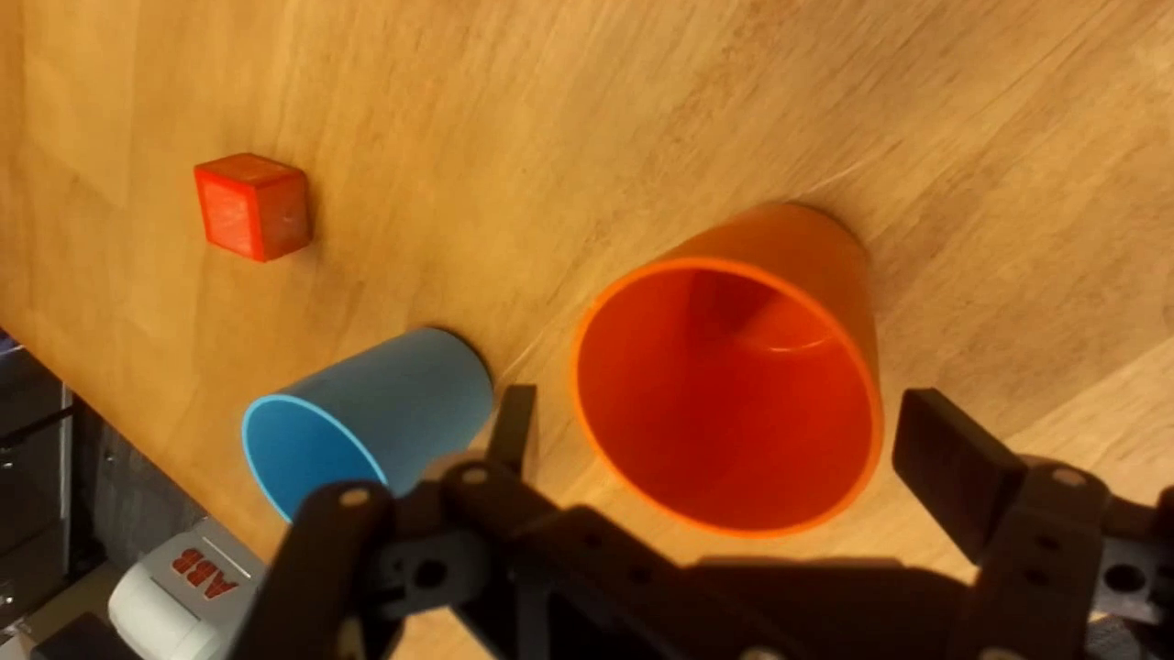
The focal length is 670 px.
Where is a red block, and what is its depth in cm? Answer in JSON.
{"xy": [250, 189], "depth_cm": 28.2}
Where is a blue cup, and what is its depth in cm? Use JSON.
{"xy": [389, 411], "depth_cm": 25.1}
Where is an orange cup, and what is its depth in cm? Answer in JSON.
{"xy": [723, 369], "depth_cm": 22.9}
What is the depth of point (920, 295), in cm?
21.0
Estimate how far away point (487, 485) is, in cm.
11.3
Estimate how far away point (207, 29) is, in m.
0.291
